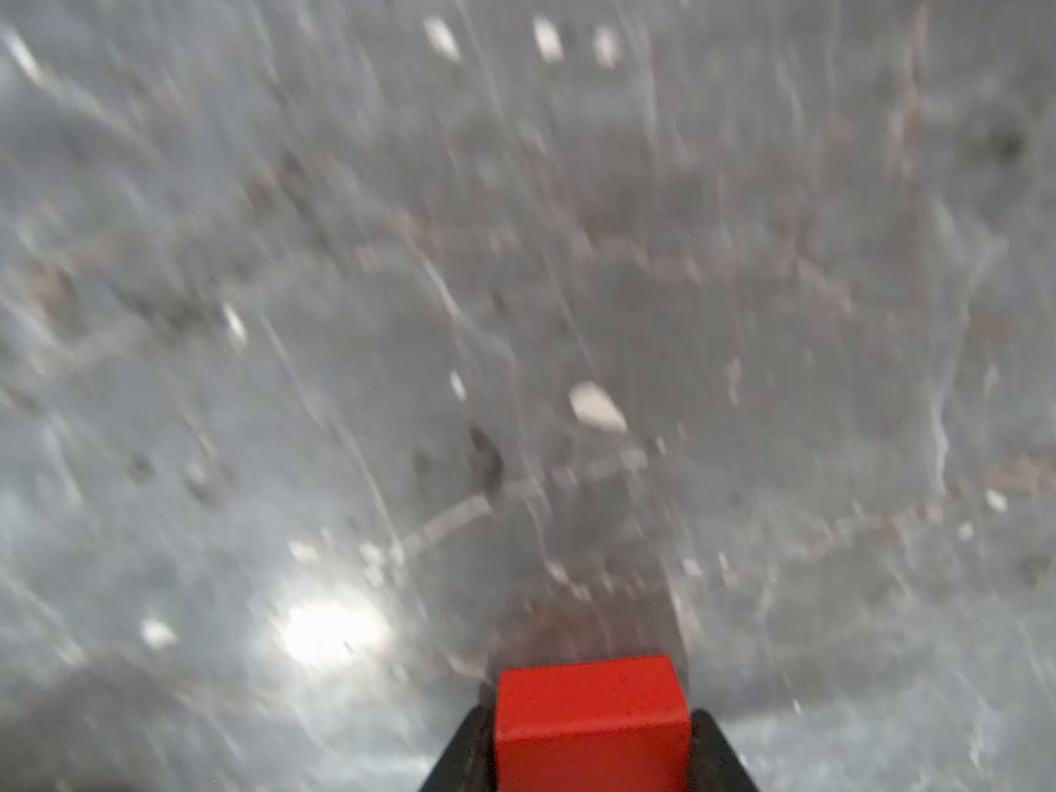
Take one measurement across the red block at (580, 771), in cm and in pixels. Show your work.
Physical span ~ 3.0 cm
Edges: (498, 779), (688, 761)
Apparent span = sqrt((688 - 498)**2 + (779 - 761)**2) = 191 px
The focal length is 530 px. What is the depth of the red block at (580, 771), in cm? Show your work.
Depth = focal length * physical span / apparent span = 530 * 3.0 / 191 = 8.3 cm
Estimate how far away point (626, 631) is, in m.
0.09
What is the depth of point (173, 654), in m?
0.09
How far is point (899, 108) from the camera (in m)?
0.08
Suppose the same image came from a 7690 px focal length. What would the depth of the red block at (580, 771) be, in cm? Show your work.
Depth = focal length * physical span / apparent span = 7690 * 3.0 / 191 = 120.8 cm
